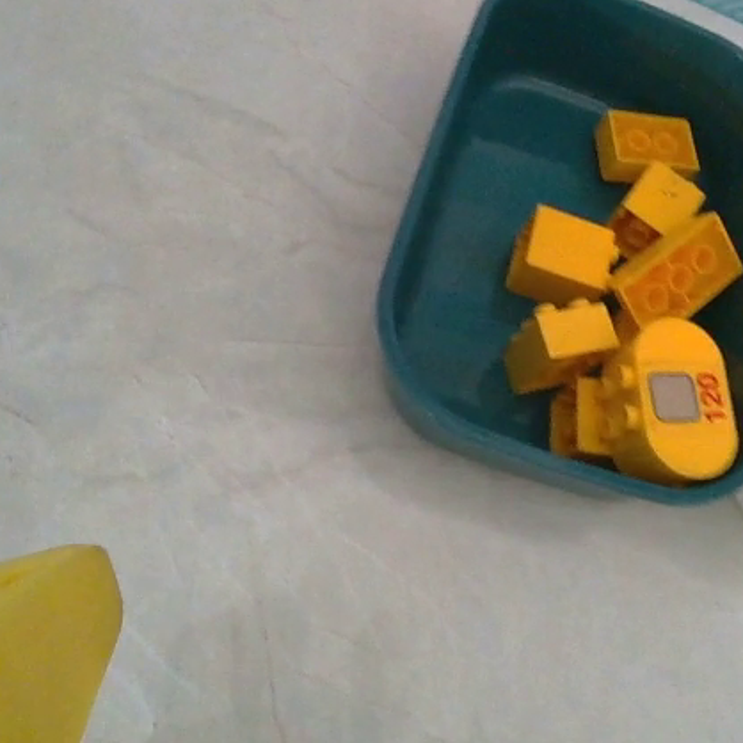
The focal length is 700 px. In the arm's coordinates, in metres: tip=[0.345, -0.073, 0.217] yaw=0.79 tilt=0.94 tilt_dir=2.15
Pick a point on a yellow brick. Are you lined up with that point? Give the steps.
Yellow brick: pixel (564, 255)
Where the gripper would land, going straight down: (315, 634)
Offset right in the image ≈ 0.092 m
Offset up in the image ≈ 0.156 m
Image right, in the arm's axes = (cos(yaw), sin(yaw)) = (cos(0.79), sin(0.79)) = (0.704, 0.710)
Image up, in the arm's axes = (-sin(yaw), cos(yaw)) = (-0.710, 0.704)
Move = offset right × image right + offset up × image up = 0.092 × (0.704, 0.710) + 0.156 × (-0.710, 0.704) = (-0.046, 0.175) m
New position = tip + move = (0.345, -0.073) + (-0.046, 0.175) = (0.299, 0.102) m
Distance to move = √((-0.046)² + 0.175²) = 0.181 m
Lined up (within 0.02 m)? 0.181 ≥ 0.02, so no
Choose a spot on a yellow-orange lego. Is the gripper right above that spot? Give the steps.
Yellow-orange lego: pixel (635, 139)
Where the gripper would land, going straight down: (315, 634)
Offset right in the image ≈ 0.140 m
Offset up in the image ≈ 0.238 m
Image right, in the arm's axes = (cos(yaw), sin(yaw)) = (cos(0.79), sin(0.79)) = (0.704, 0.710)
Image up, in the arm's axes = (-sin(yaw), cos(yaw)) = (-0.710, 0.704)
Move = offset right × image right + offset up × image up = 0.140 × (0.704, 0.710) + 0.238 × (-0.710, 0.704) = (-0.070, 0.267) m
New position = tip + move = (0.345, -0.073) + (-0.070, 0.267) = (0.275, 0.194) m
Distance to move = √((-0.070)² + 0.267²) = 0.276 m
Lined up (within 0.02 m)? 0.276 ≥ 0.02, so no
